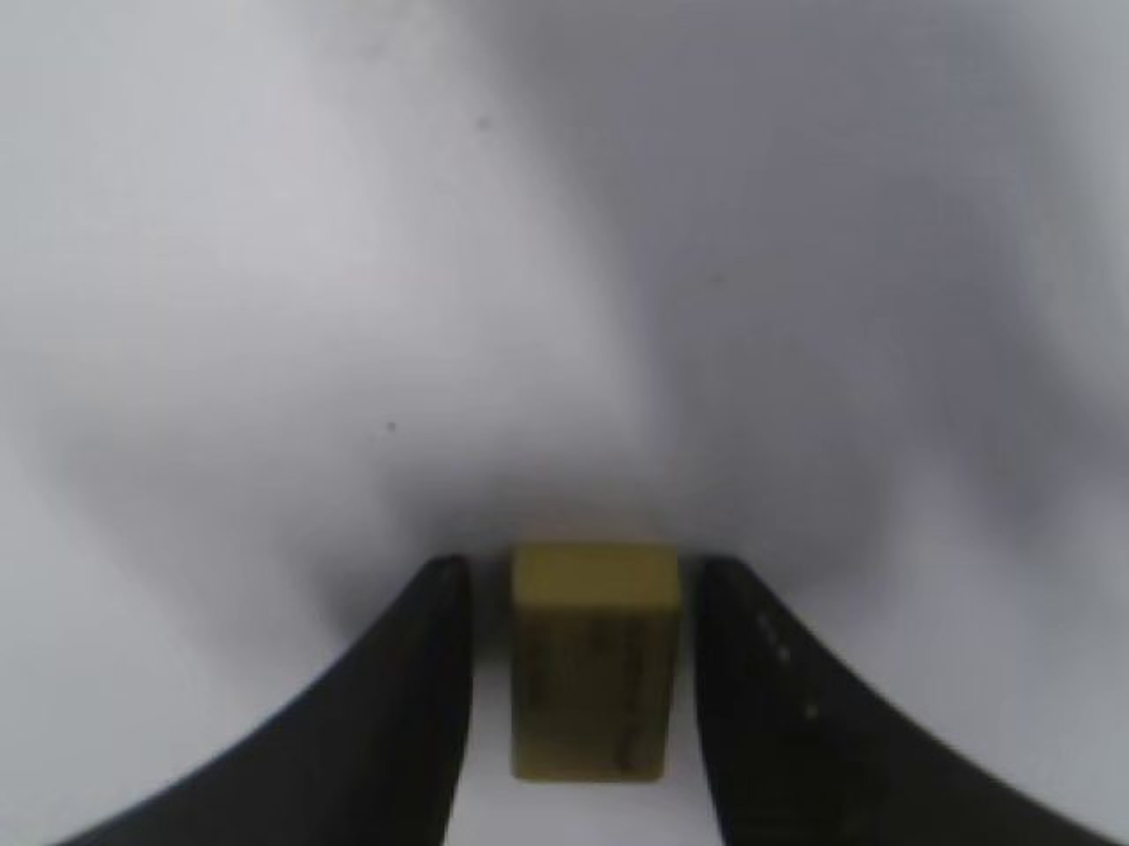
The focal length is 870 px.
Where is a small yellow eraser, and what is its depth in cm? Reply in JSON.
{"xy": [595, 661], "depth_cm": 11.2}
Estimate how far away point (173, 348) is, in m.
0.101
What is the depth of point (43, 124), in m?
0.090
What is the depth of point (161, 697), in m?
0.126
